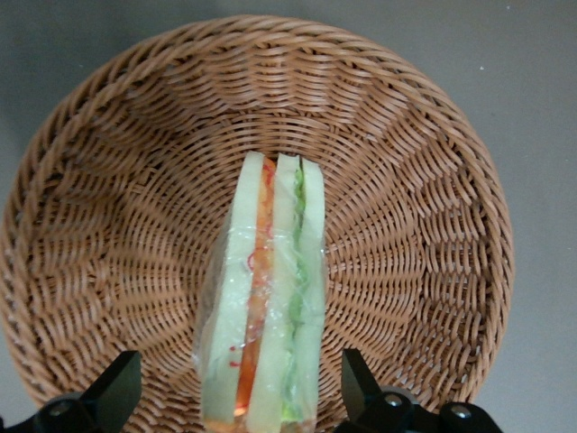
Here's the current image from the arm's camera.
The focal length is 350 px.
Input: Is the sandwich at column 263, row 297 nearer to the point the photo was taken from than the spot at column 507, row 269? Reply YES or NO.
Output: YES.
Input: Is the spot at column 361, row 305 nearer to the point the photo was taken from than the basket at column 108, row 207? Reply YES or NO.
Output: NO.
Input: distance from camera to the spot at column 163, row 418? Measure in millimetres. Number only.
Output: 223
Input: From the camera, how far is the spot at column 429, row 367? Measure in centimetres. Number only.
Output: 23
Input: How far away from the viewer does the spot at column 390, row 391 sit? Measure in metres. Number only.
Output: 0.11
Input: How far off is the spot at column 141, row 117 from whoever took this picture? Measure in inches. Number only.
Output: 8
